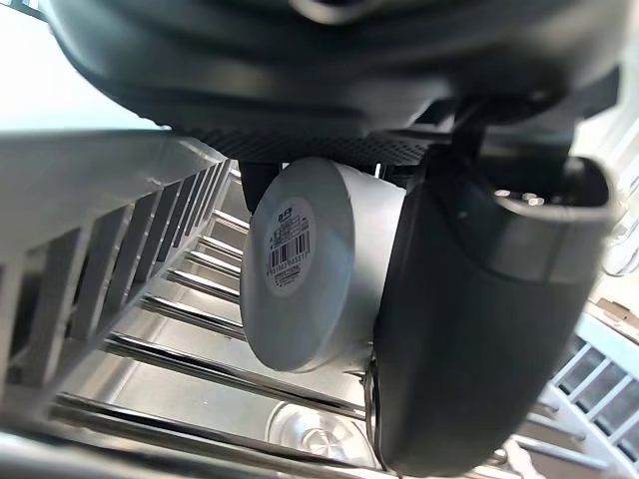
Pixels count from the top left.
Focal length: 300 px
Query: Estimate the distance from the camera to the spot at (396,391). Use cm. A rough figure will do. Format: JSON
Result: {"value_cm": 6}
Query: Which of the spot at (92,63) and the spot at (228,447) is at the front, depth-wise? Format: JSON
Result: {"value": "spot at (92,63)"}
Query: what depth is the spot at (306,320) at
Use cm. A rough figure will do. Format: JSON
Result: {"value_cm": 8}
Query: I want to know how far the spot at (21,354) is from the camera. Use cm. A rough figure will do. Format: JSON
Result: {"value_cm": 9}
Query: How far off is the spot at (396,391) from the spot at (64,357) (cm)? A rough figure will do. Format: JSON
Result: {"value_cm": 12}
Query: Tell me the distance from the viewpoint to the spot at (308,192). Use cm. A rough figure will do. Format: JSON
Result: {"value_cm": 8}
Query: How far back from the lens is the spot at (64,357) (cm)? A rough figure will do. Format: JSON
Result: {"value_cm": 11}
